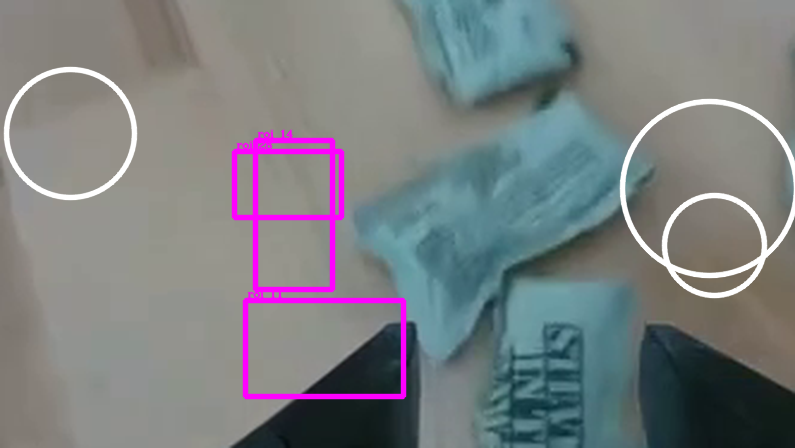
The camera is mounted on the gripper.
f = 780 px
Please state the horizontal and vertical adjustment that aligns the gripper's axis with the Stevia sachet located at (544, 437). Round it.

Right: 0 cm, down: 2 cm.

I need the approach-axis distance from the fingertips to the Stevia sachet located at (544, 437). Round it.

About 1 cm.

